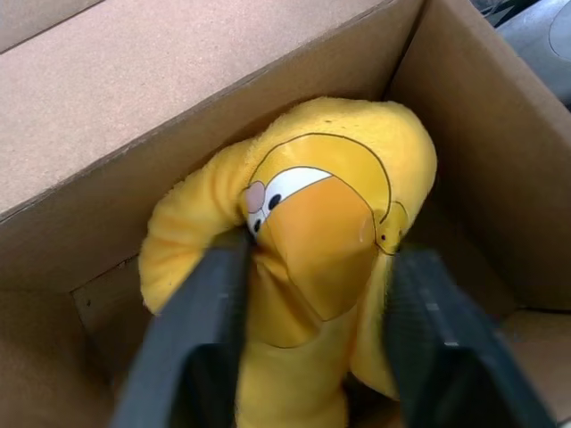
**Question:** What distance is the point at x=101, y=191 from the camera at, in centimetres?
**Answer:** About 8.3 cm.

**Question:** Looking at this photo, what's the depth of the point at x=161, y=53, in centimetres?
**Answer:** About 8.0 cm.

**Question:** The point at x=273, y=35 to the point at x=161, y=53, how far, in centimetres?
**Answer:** About 2.6 cm.

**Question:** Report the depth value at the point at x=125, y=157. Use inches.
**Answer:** About 3.0 in.

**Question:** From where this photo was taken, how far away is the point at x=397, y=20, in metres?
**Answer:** About 0.082 m.

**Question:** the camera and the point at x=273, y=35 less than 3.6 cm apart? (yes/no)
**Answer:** No.

